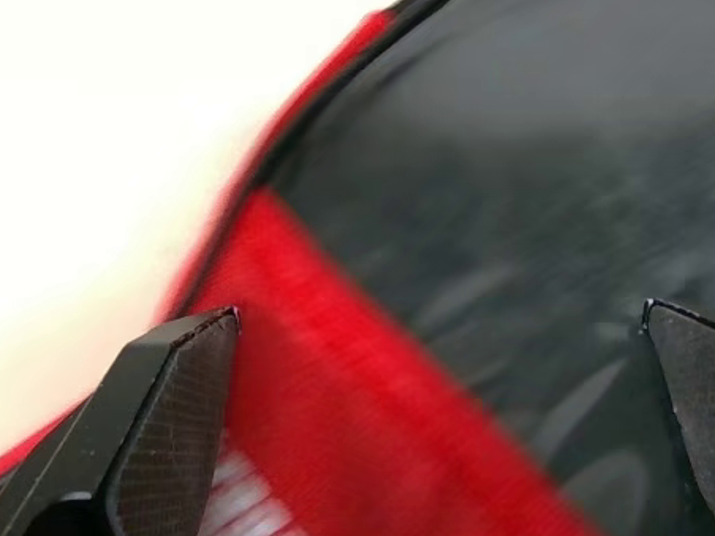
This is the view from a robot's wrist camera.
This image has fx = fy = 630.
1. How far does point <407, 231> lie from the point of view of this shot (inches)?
Approximately 4.4 inches
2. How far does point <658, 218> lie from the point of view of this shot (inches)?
Approximately 4.2 inches
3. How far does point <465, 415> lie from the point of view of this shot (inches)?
Approximately 3.8 inches
